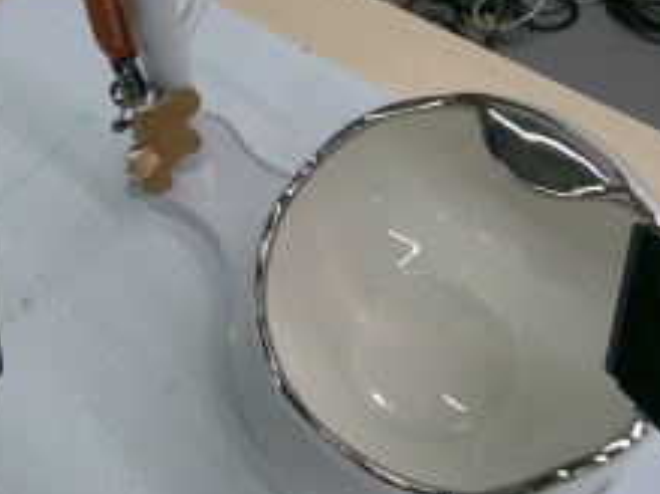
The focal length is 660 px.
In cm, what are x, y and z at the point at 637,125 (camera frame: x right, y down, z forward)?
(16.6, -6.7, 38.4)

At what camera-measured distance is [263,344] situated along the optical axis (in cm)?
21.5

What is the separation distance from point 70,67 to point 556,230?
0.289 metres

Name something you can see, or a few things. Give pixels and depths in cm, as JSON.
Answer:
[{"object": "small wooden charm", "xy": [158, 137], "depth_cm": 27.7}]

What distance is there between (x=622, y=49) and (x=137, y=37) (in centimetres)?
125.7

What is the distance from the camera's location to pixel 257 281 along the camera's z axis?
0.216m

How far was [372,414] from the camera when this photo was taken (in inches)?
10.31

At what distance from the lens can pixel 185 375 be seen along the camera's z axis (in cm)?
28.3

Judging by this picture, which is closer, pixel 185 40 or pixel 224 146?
pixel 185 40

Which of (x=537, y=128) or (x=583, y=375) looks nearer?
(x=537, y=128)

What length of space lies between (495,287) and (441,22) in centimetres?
112.5

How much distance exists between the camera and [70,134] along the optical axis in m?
0.348

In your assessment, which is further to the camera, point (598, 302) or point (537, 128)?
point (598, 302)

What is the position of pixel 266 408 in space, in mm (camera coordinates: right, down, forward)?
(-26, 64, 263)

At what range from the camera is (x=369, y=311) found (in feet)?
0.918

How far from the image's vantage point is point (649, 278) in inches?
3.66

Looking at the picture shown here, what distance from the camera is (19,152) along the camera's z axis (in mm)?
341

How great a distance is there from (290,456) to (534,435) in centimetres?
8.8
